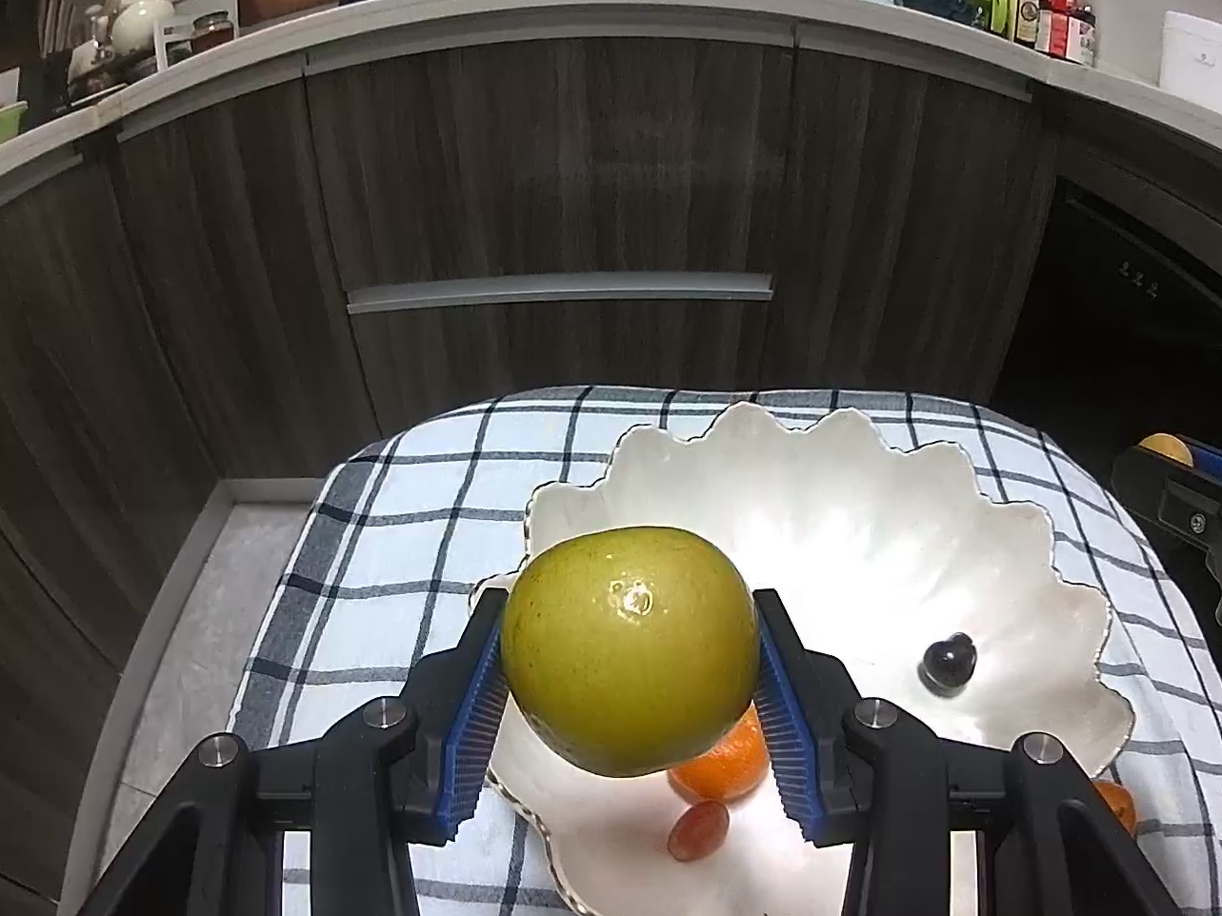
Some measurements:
[request] If the column index for the blueberry were accidentally copied from the large yellow-green fruit at [627, 628], would it be too small or too large, with columns numbered left to right?
[reply] Too small
[request] To find the large yellow-green fruit at [627, 628] in the image after spotting the blueberry, should I look right or left?
[reply] Left
[request] Which way should I slide the picture under the crop box to centre the cloth at [421, 517], left or right?
[reply] Right
[request] Making a collage where they overlap and the real depth order is kept, which of the blueberry or the large yellow-green fruit at [627, 628] goes behind?
[reply] The blueberry
